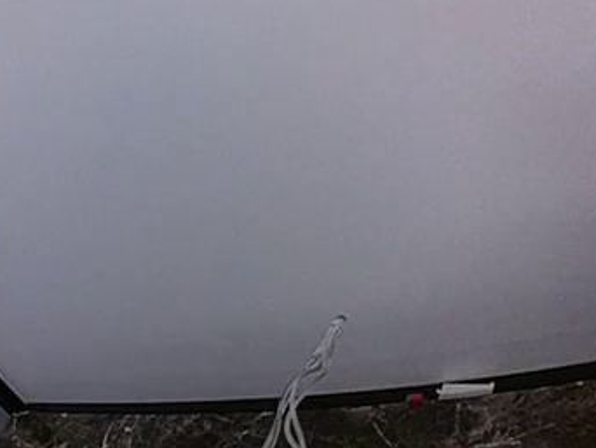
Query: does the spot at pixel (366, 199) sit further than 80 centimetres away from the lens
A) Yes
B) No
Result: B) No
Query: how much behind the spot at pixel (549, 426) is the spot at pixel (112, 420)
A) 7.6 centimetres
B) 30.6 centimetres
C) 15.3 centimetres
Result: B) 30.6 centimetres
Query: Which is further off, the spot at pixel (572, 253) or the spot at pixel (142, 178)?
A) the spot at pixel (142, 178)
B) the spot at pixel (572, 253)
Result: A) the spot at pixel (142, 178)
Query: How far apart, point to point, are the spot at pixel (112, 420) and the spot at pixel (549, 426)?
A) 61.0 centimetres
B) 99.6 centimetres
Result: A) 61.0 centimetres
